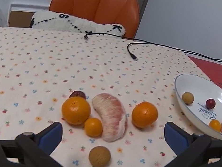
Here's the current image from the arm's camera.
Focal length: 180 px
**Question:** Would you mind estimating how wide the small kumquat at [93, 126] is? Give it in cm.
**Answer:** 2.5 cm.

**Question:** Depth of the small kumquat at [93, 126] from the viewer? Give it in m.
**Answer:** 0.222 m.

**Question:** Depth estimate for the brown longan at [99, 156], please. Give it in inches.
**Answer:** 7.3 in.

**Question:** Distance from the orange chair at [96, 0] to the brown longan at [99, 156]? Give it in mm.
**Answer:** 881 mm.

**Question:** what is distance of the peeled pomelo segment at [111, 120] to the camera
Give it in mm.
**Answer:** 245 mm.

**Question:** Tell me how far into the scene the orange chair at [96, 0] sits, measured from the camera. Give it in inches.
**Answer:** 34.8 in.

